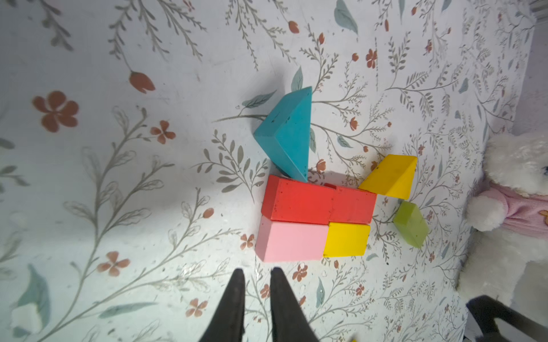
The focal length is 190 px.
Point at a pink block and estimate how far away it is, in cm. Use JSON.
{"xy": [288, 241], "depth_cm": 14.6}
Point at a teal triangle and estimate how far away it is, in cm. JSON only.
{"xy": [282, 134], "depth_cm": 11.3}
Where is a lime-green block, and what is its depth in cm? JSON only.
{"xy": [410, 222], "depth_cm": 22.8}
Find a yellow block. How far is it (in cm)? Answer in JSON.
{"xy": [389, 181], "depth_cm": 18.2}
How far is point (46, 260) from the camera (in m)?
0.10
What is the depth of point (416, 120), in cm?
23.2
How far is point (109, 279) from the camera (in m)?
0.11
